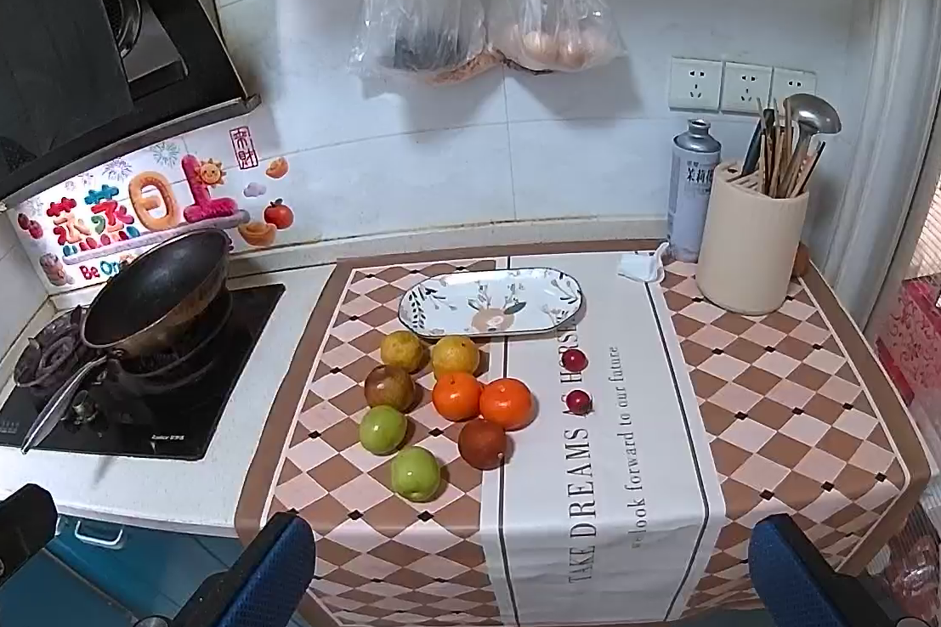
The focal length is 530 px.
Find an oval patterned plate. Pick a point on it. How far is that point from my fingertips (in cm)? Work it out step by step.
Where the fingertips would meet: at (534, 512), depth ≈ 12.9 cm
Oval patterned plate: at (479, 302), depth ≈ 81.5 cm
Ahead = object depth - fingertip depth = 81.5 - 12.9 = 68.6 cm
Right of the fingertips ≈ -8.0 cm
Down from the fingertips ≈ -14.0 cm
Distance = √(ahead² + right² + down²) = √(68.6² + (-8.0)² + (-14.0)²) = 70.5 cm
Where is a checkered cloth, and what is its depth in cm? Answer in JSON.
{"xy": [800, 443], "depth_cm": 59.2}
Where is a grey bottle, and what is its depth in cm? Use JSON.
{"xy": [696, 152], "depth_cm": 74.2}
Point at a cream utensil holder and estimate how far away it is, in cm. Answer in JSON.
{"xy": [753, 233], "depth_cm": 67.6}
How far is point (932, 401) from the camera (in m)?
0.677
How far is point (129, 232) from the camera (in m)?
0.864
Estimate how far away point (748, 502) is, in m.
0.543
